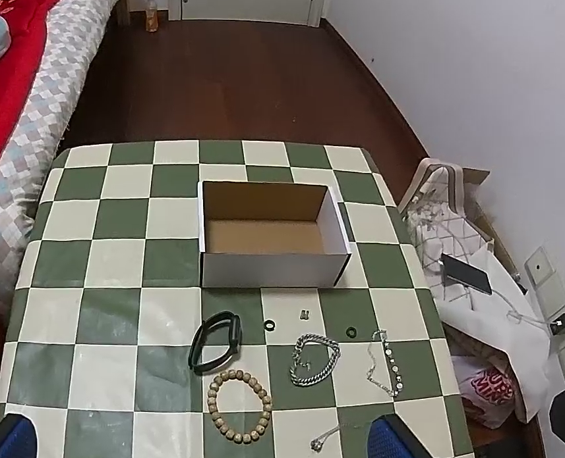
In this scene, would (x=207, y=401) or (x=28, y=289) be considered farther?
(x=28, y=289)

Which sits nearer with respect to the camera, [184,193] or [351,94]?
[184,193]

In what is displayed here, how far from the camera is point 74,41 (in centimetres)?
94.1

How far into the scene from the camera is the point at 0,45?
74.8cm

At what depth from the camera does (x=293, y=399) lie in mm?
423

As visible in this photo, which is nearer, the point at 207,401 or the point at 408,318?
the point at 207,401

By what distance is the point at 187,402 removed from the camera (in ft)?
1.298

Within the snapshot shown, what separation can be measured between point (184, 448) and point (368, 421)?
0.211 metres

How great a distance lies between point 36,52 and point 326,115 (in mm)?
1159

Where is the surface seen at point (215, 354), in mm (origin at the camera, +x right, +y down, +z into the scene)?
(-75, 143, 440)

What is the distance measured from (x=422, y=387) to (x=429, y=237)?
0.584m

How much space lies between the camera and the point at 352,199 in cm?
65.9

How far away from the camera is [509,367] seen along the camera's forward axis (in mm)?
755

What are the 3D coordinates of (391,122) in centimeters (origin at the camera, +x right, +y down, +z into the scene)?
(50.1, -48.4, 173.8)

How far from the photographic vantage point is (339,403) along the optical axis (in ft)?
1.409

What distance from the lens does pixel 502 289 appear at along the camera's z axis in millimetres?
931

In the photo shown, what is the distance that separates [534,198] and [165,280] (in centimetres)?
98.4
